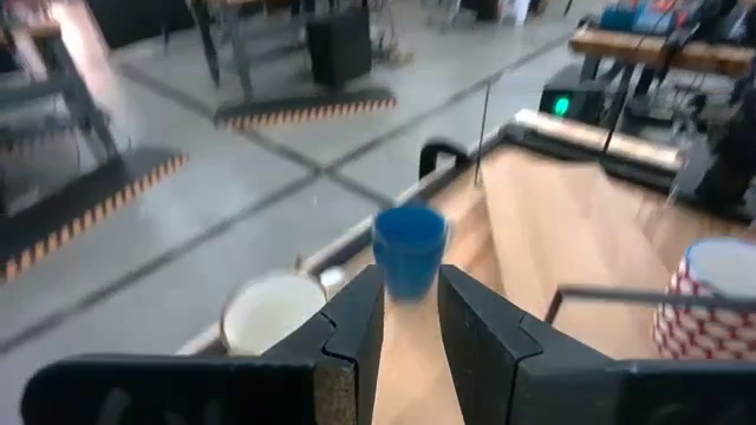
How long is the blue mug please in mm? About 117 millimetres
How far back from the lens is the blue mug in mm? About 470 millimetres
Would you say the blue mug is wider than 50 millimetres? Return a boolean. True
